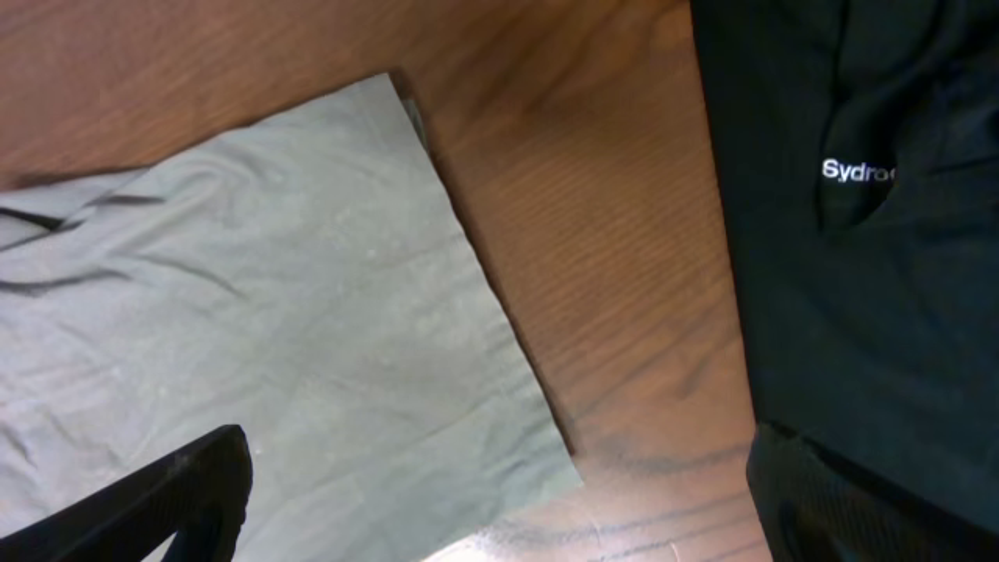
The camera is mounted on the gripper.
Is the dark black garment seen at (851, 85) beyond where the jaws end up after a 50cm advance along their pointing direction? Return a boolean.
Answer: False
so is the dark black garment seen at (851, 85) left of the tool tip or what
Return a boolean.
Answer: False
